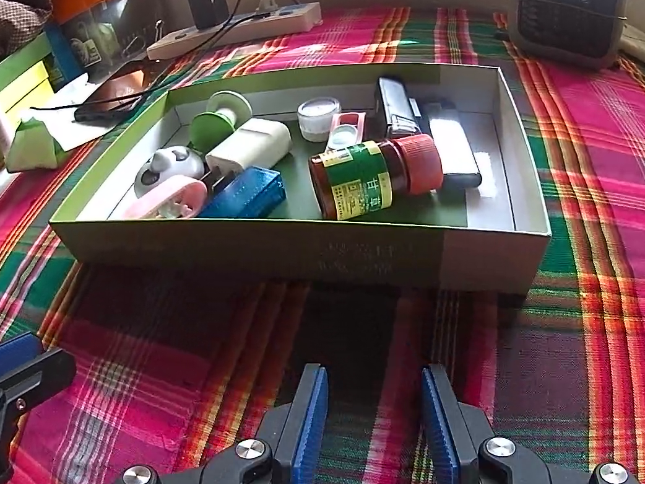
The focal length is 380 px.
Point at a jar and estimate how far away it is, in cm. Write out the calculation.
Location: (360, 178)
Endpoints: (368, 141), (386, 207)
Apparent size = √((386 - 368)² + (207 - 141)²) = 68 px
Physical size ≈ 3.0 cm
Depth = focal length × physical size / apparent size = 380 × 3.0 / 68 = 16.8 cm
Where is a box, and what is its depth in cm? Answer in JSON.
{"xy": [484, 237], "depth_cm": 12.1}
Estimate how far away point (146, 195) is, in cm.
16.6
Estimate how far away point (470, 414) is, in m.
0.091
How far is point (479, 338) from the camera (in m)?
0.135
